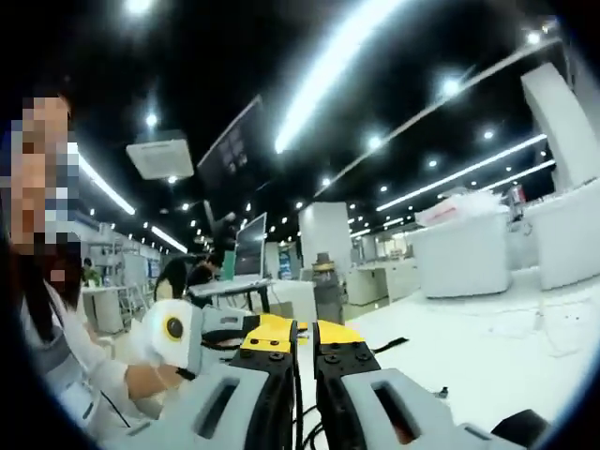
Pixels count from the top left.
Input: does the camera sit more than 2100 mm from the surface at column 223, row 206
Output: No
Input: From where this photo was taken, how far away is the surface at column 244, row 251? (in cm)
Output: 87.8 cm
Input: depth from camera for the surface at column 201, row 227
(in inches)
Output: 216.5 in
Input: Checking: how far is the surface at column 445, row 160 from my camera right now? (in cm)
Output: 373.5 cm
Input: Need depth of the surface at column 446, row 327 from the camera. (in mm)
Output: 359 mm
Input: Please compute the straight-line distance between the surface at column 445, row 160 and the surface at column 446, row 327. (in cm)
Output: 480.2 cm
